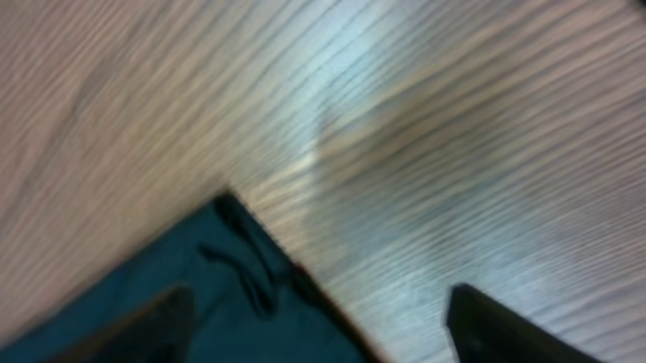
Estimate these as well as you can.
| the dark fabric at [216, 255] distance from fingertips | 15.6 cm. |
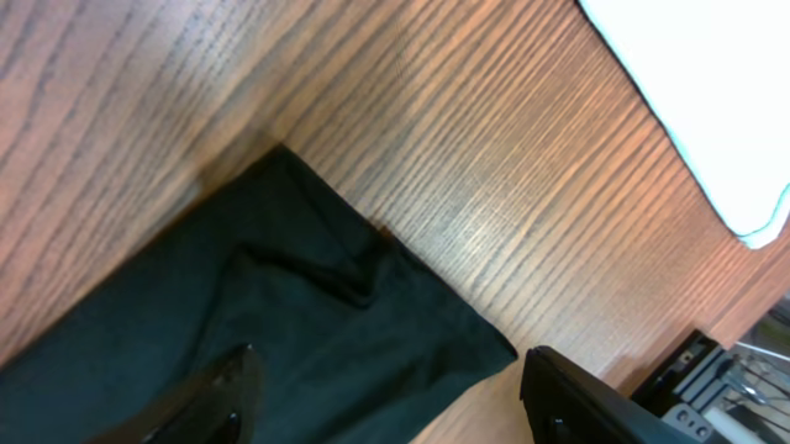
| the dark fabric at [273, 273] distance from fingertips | 11.3 cm. |
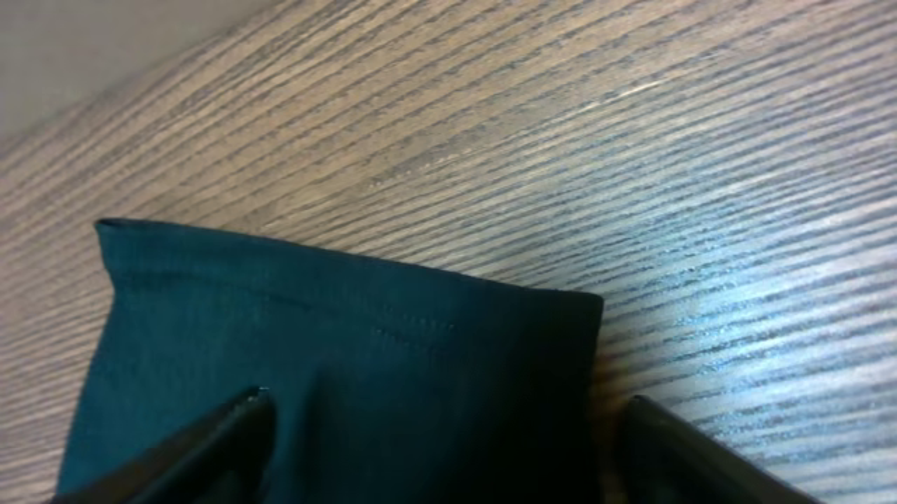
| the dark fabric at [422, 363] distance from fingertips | 2.0 cm. |
